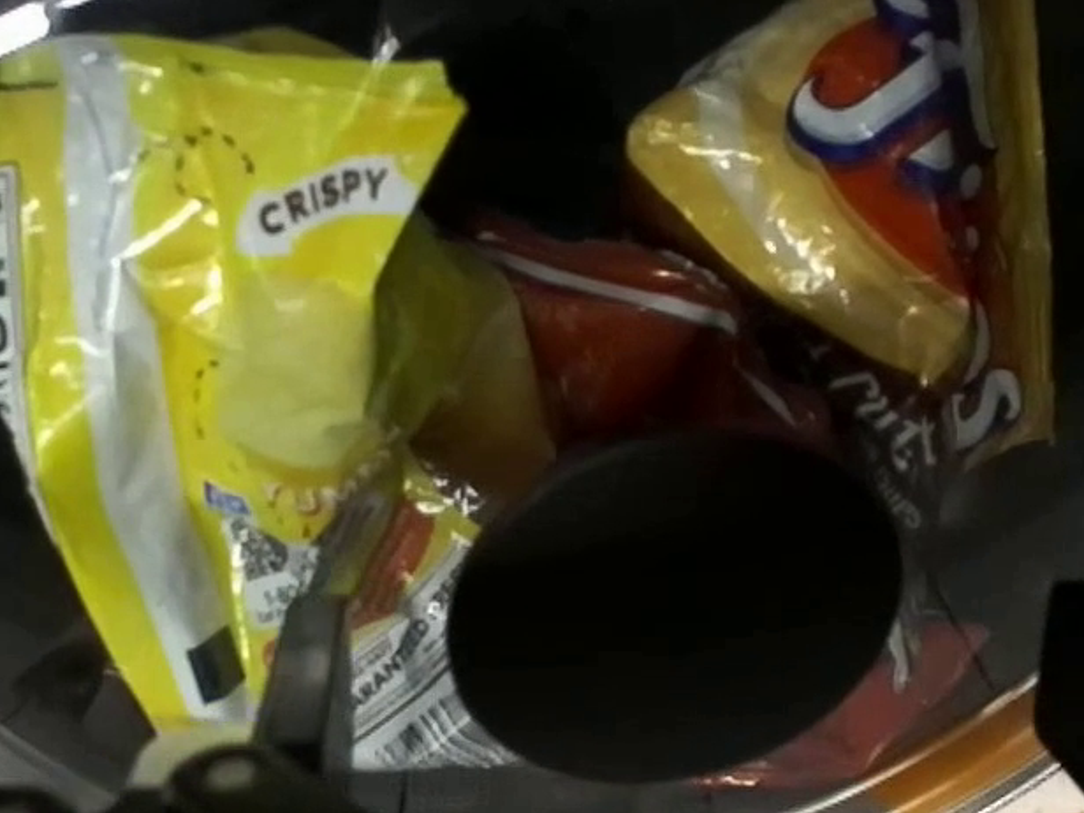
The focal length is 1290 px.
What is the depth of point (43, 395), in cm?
18.7
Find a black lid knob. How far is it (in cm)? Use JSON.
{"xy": [671, 607], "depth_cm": 17.0}
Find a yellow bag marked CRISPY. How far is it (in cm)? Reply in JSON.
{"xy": [305, 300], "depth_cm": 17.9}
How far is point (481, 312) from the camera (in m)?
0.204
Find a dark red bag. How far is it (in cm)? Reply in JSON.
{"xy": [622, 336], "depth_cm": 20.7}
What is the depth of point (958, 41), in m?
0.206
